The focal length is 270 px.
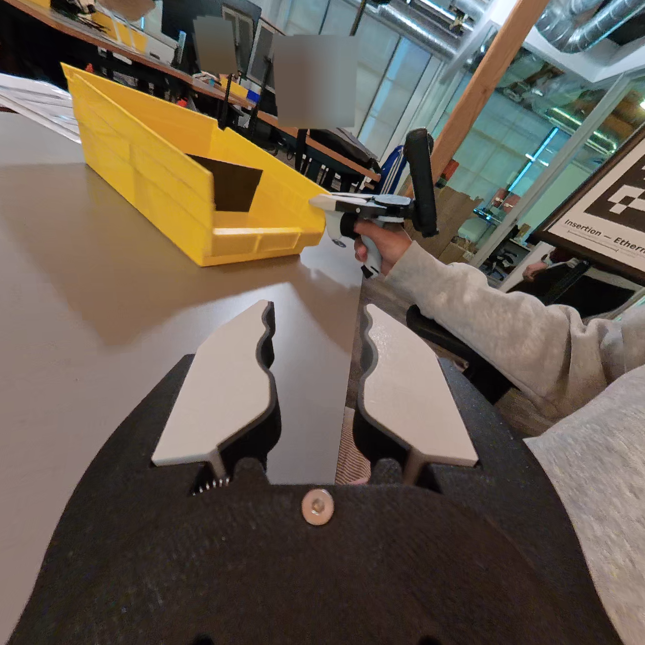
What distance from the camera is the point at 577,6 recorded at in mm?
2452

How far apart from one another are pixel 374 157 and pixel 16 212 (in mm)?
1752

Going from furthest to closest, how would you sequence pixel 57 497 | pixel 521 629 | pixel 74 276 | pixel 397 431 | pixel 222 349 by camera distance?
pixel 74 276 > pixel 57 497 > pixel 222 349 > pixel 397 431 > pixel 521 629

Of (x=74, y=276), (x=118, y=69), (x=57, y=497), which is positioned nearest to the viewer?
(x=57, y=497)

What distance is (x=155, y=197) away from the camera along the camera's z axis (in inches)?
11.72

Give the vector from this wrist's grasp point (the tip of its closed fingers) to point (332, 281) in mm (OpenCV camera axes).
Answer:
(17, -54, 276)

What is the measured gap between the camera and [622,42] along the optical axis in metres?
2.773

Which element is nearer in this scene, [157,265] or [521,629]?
[521,629]

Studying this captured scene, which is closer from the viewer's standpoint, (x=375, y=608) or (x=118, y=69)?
(x=375, y=608)

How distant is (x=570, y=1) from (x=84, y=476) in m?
4.544

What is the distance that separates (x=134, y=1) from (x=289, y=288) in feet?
9.051

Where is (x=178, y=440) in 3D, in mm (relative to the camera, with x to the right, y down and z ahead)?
(-35, 28, 65)

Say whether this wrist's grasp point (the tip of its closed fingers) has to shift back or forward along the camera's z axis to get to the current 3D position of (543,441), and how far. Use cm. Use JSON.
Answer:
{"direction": "forward", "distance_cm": 9.2}

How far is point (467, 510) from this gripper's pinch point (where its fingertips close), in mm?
106

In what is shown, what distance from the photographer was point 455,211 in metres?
3.987

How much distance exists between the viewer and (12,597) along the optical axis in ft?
0.325

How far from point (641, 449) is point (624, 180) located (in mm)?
721

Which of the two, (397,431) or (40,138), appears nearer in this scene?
(397,431)

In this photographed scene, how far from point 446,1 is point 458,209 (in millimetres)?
2706

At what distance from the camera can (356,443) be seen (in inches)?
3.13

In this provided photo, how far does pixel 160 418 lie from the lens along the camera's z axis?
7.1 cm

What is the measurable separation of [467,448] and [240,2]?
22.061ft

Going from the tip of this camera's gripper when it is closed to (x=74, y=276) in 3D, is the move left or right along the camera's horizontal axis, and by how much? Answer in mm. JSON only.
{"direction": "left", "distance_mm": 202}

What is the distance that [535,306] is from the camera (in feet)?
1.126

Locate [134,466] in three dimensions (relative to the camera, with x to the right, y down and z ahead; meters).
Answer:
(-0.042, 0.032, 0.060)

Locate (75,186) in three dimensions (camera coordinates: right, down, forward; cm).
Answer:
(-29.2, -16.0, 32.0)

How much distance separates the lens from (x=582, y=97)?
11.804ft
